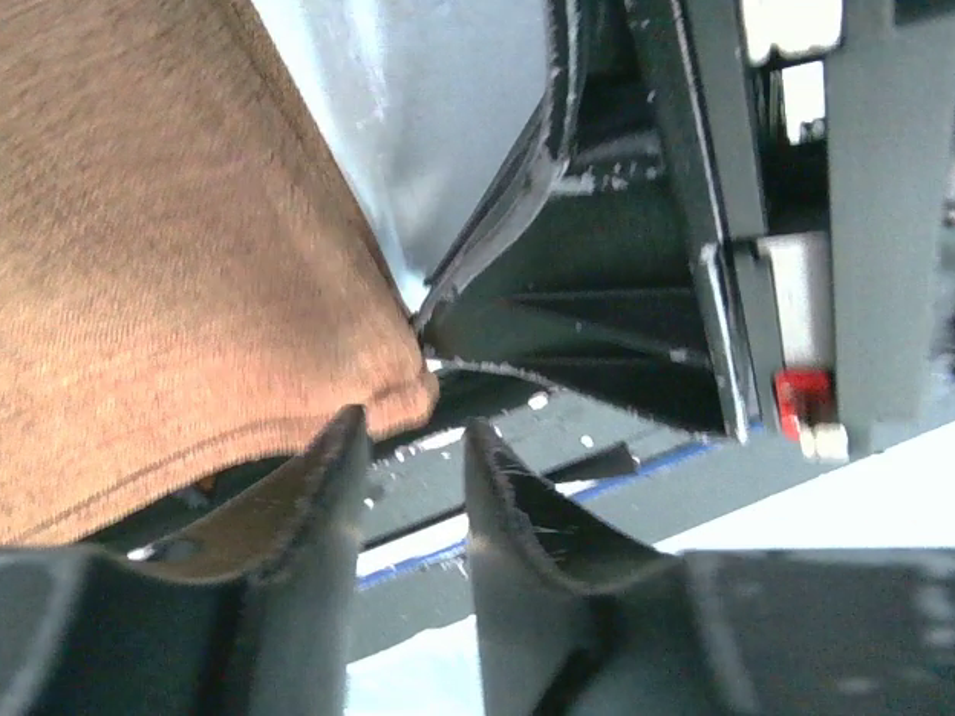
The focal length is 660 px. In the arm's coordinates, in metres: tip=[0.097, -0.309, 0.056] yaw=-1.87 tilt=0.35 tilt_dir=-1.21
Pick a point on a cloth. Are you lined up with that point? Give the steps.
Cloth: pixel (83, 309)
Spot straight below the gripper: (389, 373)
Offset right in the image: about -0.068 m
Offset up in the image: about 0.020 m
Image right, in the arm's axes = (cos(yaw), sin(yaw)) = (cos(-1.87), sin(-1.87)) = (-0.295, -0.956)
Image up, in the arm's axes = (-sin(yaw), cos(yaw)) = (0.956, -0.295)
Move = offset right * image right + offset up * image up = -0.068 * (-0.295, -0.956) + 0.020 * (0.956, -0.295) = (0.039, 0.059) m
Target = tip + move = (0.097, -0.309) + (0.039, 0.059) = (0.136, -0.250) m
Distance to move = sqrt(0.039^2 + 0.059^2) = 0.071 m
Lined up (within 0.02 m)? 0.071 >= 0.02, so no
